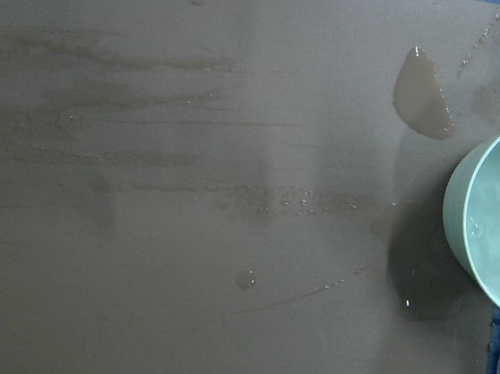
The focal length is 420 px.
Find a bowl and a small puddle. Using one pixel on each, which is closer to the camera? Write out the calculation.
Bowl: at (462, 214), depth ≈ 22.7 cm
Small puddle: at (422, 106), depth ≈ 26.7 cm
Comparison: 22.7 < 26.7
Closer to the camera: bowl
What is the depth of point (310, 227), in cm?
25.8
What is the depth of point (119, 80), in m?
0.244
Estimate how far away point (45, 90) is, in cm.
23.9
